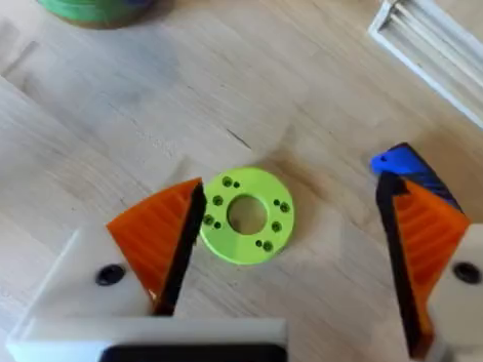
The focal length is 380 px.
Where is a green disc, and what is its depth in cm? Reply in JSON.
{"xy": [245, 249], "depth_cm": 33.5}
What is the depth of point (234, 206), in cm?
35.6
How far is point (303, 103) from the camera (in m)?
0.407
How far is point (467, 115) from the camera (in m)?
0.426
